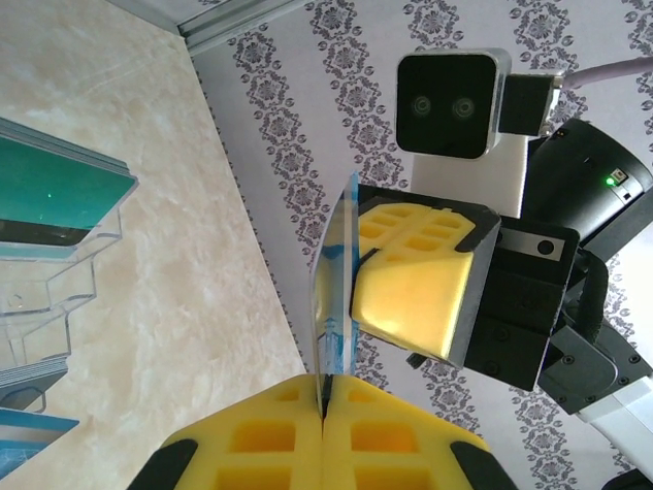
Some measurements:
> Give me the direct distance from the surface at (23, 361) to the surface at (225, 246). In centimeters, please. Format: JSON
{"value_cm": 29.8}
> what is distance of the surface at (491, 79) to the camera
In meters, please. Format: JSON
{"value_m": 0.158}
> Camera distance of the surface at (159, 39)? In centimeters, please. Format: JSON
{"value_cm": 50.2}
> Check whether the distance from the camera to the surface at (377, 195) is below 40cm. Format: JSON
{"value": true}
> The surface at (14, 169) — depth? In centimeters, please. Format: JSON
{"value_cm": 13.9}
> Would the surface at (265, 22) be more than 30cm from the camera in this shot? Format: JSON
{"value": true}
